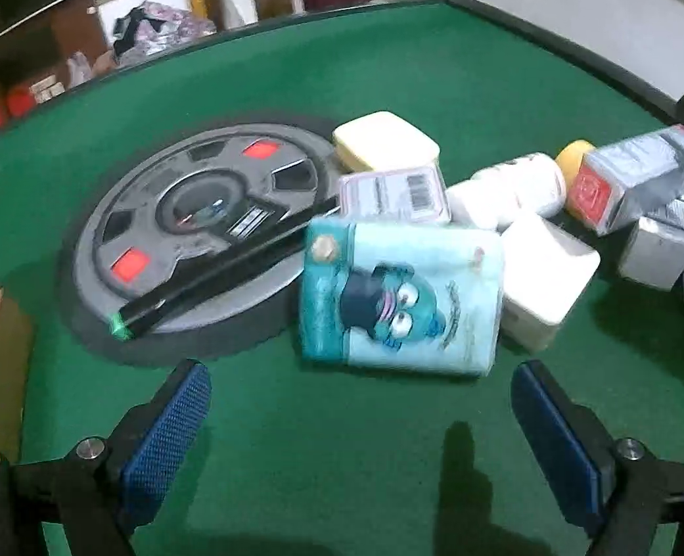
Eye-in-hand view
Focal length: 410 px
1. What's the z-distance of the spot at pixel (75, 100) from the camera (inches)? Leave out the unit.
18.1
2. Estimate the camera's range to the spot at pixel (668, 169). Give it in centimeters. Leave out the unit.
13.3
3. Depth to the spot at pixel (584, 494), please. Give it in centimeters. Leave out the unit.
6.2
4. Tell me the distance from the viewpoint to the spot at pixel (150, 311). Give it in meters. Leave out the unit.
0.183
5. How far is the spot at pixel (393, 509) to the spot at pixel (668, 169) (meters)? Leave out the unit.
0.183
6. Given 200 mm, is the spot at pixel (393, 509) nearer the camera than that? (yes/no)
yes
